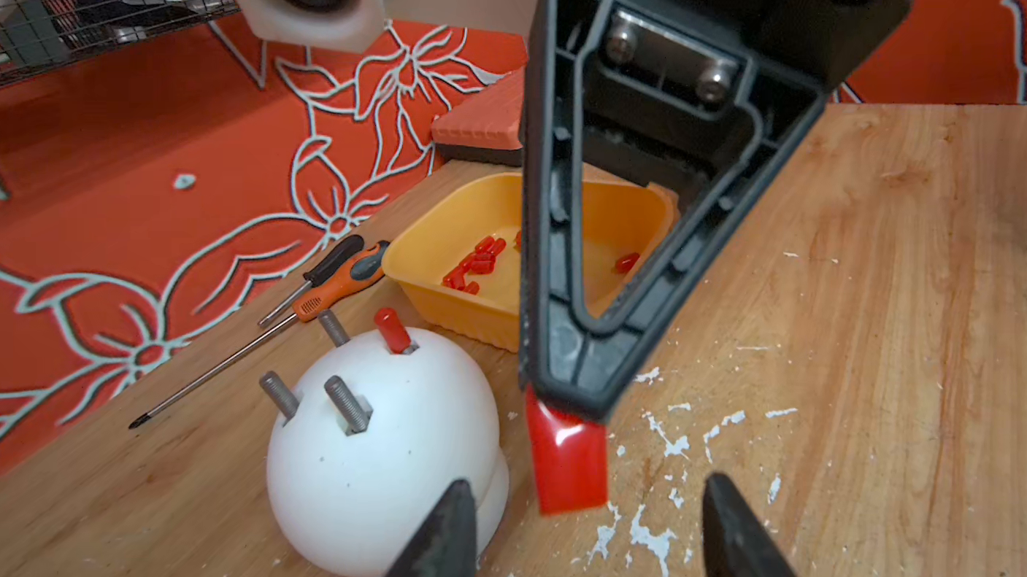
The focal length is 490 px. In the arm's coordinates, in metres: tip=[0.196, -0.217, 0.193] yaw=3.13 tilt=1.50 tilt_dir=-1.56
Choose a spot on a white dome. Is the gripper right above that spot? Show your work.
White dome: at (382, 443)
Where the gripper would land: (582, 499)
Gap right in the picture ≈ -0.114 m
Gap up in the picture ≈ 0.087 m
Picture right, in the arm's axes = (cos(yaw), sin(yaw)) = (cos(3.13), sin(3.13)) = (-1.000, 0.012)
Picture up, in the arm's axes = (-sin(yaw), cos(yaw)) = (-0.012, -1.000)
Move = gap right × picture right + gap up × picture up = -0.114 × (-1.000, 0.012) + 0.087 × (-0.012, -1.000) = (0.113, -0.088) m
Goal = tip + move = (0.196, -0.217) + (0.113, -0.088) = (0.309, -0.305) m
Distance to move = √(0.113² + (-0.088)²) = 0.143 m
Lined up (within 0.02 m)? 0.143 ≥ 0.02, so no
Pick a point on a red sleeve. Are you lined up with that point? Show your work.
Red sleeve: at (390, 326)
Where the gripper would land: (582, 499)
Gap right in the picture ≈ -0.114 m
Gap up in the picture ≈ 0.132 m
Picture right, in the arm's axes = (cos(yaw), sin(yaw)) = (cos(3.13), sin(3.13)) = (-1.000, 0.012)
Picture up, in the arm's axes = (-sin(yaw), cos(yaw)) = (-0.012, -1.000)
Move = gap right × picture right + gap up × picture up = -0.114 × (-1.000, 0.012) + 0.132 × (-0.012, -1.000) = (0.112, -0.133) m
Goal = tip + move = (0.196, -0.217) + (0.112, -0.133) = (0.308, -0.350) m
Distance to move = √(0.112² + (-0.133)²) = 0.174 m
Lined up (within 0.02 m)? 0.174 ≥ 0.02, so no
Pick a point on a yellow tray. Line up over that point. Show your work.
Yellow tray: at (448, 238)
Where the gripper would land: (582, 499)
Gap right in the picture ≈ -0.176 m
Gap up in the picture ≈ 0.365 m
Picture right, in the arm's axes = (cos(yaw), sin(yaw)) = (cos(3.13), sin(3.13)) = (-1.000, 0.012)
Picture up, in the arm's axes = (-sin(yaw), cos(yaw)) = (-0.012, -1.000)
Move = gap right × picture right + gap up × picture up = -0.176 × (-1.000, 0.012) + 0.365 × (-0.012, -1.000) = (0.172, -0.367) m
Goal = tip + move = (0.196, -0.217) + (0.172, -0.367) = (0.368, -0.584) m
Distance to move = √(0.172² + (-0.367)²) = 0.405 m
Lined up already (within 0.02 m)? 0.405 ≥ 0.02, so no
